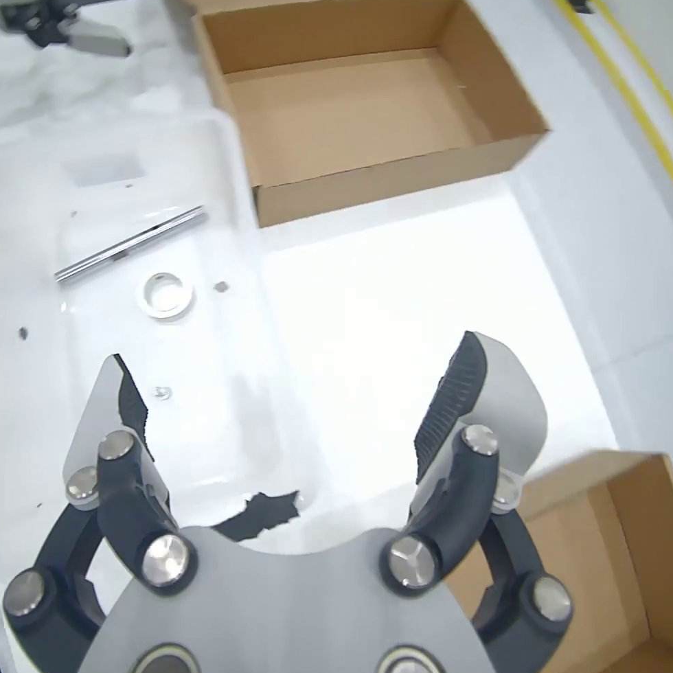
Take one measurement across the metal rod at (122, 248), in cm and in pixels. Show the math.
Physical span ≈ 15.2 cm
Edge pixels: (55, 279), (206, 210)
Span in pixels = √((206 - 55)² + (279 - 210)²) = 166 px
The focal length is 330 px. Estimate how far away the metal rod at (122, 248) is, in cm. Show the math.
Distance = focal length × physical span / span in pixels = 330 × 15.2 / 166 = 30.2 cm
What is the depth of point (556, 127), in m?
1.081
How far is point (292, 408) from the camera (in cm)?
29.9
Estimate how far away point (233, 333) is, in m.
0.309
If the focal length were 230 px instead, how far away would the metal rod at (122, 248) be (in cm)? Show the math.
Distance = focal length × physical span / span in pixels = 230 × 15.2 / 166 = 21.1 cm
